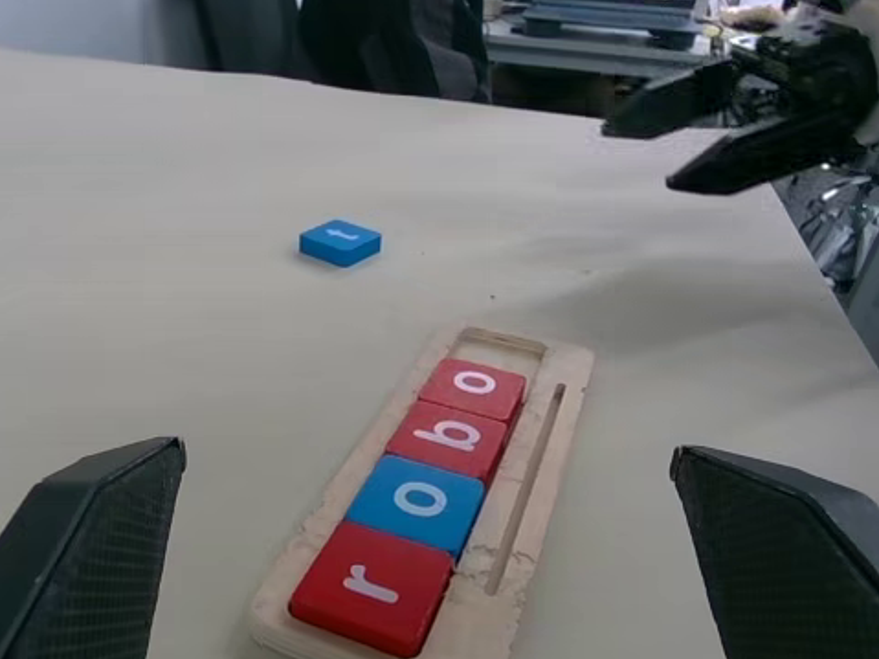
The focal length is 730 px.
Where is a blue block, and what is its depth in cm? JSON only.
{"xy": [410, 500], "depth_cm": 21.4}
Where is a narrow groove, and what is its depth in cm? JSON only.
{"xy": [560, 390], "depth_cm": 28.5}
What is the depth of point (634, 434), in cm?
27.6
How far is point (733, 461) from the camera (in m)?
0.089
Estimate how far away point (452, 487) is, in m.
0.220
